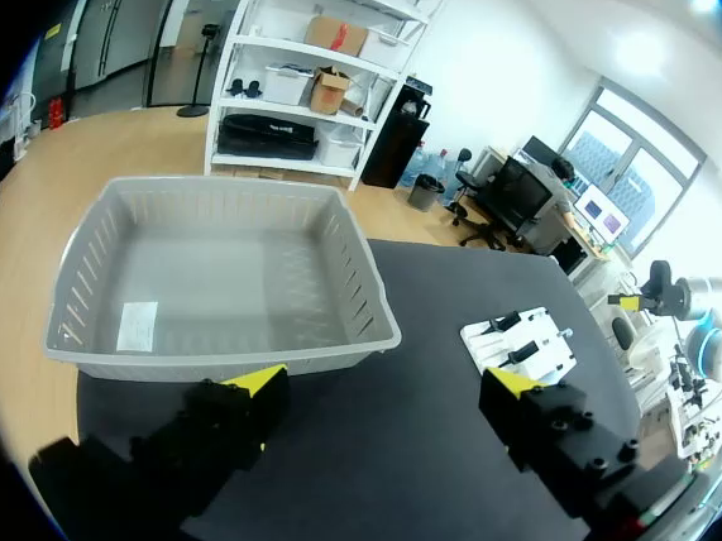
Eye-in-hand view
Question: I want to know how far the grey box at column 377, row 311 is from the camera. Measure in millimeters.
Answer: Around 252 mm.

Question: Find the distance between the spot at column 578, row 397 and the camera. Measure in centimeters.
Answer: Looks like 6.2 cm.

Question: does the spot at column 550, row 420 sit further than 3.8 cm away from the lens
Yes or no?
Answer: yes

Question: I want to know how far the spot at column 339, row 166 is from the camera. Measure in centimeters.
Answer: Somewhere near 193.8 cm.

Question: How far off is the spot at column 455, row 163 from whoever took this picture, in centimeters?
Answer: About 231.9 cm from the camera.

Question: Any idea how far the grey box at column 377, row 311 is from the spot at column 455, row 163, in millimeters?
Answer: I get 2496 mm.

